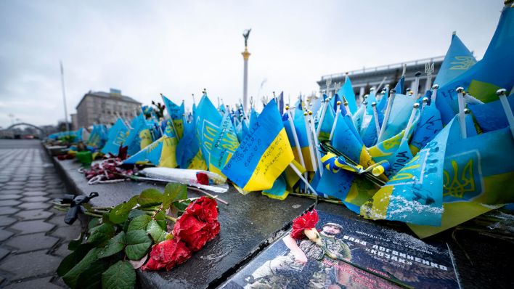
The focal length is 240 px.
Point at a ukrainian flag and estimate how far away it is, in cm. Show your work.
Location: (261, 153)
Endpoints: (245, 190), (276, 102)
Span in pixels = sqrt((276 - 245)**2 + (190 - 102)**2) = 93 px
Real span ~ 24.2 cm
Depth = focal length * real span / span in pixels = 240 * 24.2 / 93 = 62.5 cm
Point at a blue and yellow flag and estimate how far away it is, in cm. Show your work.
Location: (414, 187)
Endpoints: (388, 219), (457, 124)
Span in pixels = sqrt((457 - 388)**2 + (219 - 124)**2) = 117 px
Real span ~ 20.4 cm
Depth = focal length * real span / span in pixels = 240 * 20.4 / 117 = 41.8 cm
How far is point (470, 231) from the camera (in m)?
0.428
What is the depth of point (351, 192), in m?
0.545
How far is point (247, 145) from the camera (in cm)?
64.2
